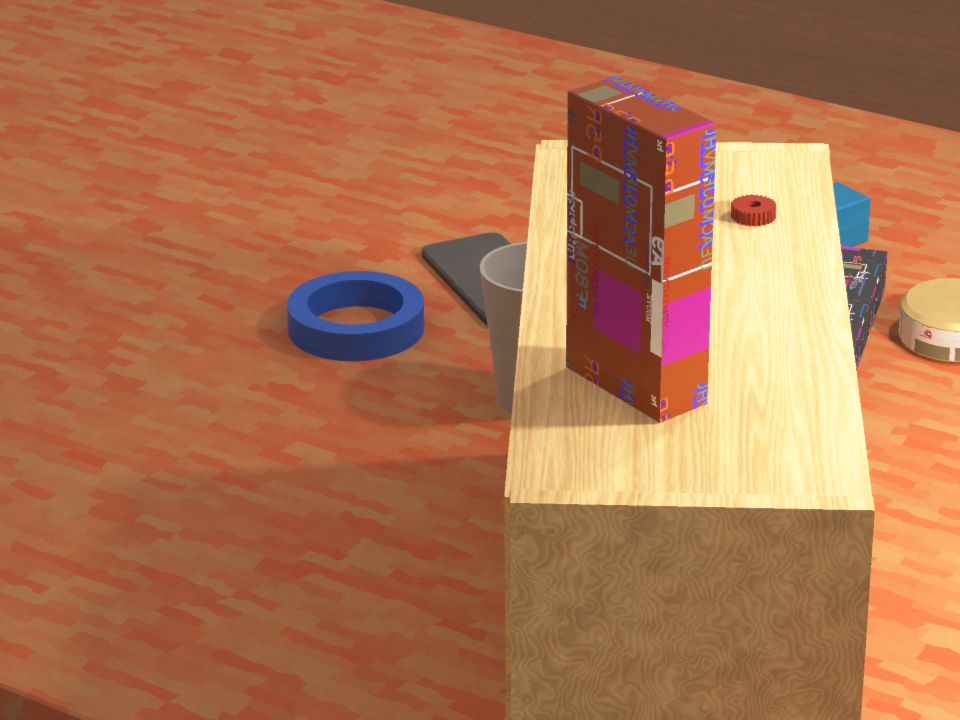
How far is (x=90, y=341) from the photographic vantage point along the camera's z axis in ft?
7.34

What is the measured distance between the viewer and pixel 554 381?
1.66m

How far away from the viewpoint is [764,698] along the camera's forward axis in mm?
1597

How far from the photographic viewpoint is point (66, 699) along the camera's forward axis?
5.957ft

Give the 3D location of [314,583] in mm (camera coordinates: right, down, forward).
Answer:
(-112, 151, 1931)

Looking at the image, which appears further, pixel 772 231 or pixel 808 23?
pixel 808 23

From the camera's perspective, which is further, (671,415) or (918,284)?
(918,284)

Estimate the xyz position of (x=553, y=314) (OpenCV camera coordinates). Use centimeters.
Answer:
(4.5, -2.8, 173.8)

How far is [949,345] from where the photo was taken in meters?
2.18

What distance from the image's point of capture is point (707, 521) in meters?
1.54

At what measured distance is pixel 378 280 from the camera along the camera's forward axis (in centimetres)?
227.4

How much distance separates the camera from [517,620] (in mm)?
1581

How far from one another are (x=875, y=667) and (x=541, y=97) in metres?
0.95

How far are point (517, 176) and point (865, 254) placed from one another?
1.180ft

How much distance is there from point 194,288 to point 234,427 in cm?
23.2

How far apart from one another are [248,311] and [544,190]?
0.46 meters

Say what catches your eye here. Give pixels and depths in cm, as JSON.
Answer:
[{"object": "gear", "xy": [753, 210], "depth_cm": 184.2}]

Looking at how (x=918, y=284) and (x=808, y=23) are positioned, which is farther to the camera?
(x=808, y=23)
